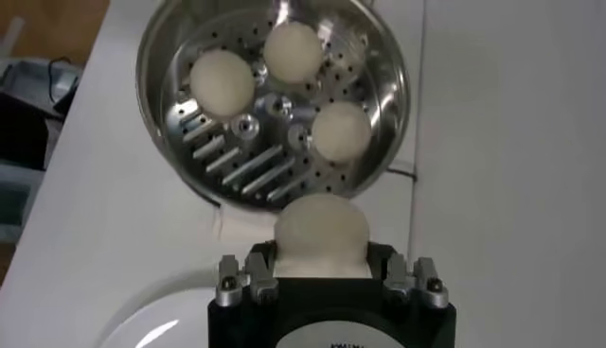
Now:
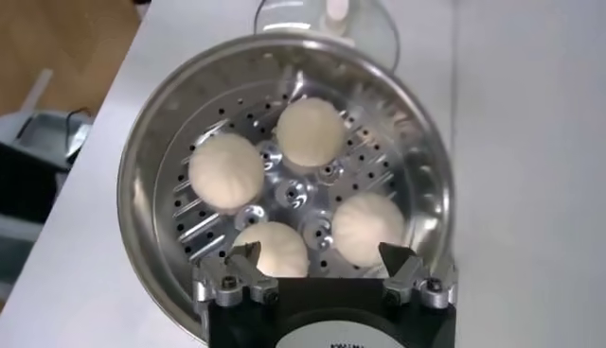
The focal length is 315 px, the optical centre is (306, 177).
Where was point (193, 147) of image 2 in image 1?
[191, 65]
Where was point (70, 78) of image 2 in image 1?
[44, 27]
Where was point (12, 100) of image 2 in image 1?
out of view
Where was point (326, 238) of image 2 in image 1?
[307, 139]
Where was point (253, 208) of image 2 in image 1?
[246, 116]
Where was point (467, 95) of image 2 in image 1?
[435, 33]
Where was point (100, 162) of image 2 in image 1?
[101, 91]
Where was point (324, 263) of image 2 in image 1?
[306, 160]
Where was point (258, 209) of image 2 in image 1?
[250, 117]
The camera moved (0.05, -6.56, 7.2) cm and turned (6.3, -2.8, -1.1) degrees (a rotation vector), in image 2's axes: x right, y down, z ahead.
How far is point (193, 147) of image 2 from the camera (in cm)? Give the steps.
In image 1: (191, 65)
Lens distortion: small
Corrected for the turn = (191, 65) rotated by (-6.3, 2.8, 1.1) degrees = (213, 102)
Shift in y = 102 - 147 = -45 px
Pixels from centre = 102 - 177 = -75 px
Depth = (focal length * move down - pixels from centre * move ahead) / shift = (315 * (-6.56) - (-75) * 7.2) / (-45) = (-2066.4 - (-540)) / (-45) = -1526.4 / (-45) = 33.9 cm
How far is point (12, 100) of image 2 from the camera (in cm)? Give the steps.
In image 1: out of view, so can't triangulate
Depth by eye ~ 123.0 cm
